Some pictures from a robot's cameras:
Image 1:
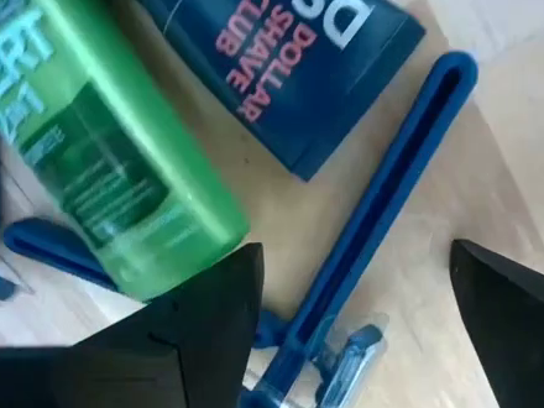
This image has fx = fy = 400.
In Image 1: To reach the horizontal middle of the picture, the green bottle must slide right.
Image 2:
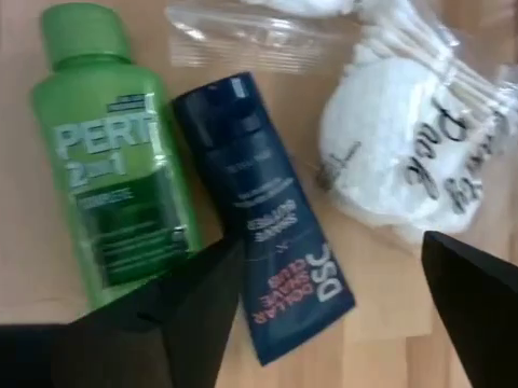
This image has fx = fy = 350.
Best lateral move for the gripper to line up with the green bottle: left.
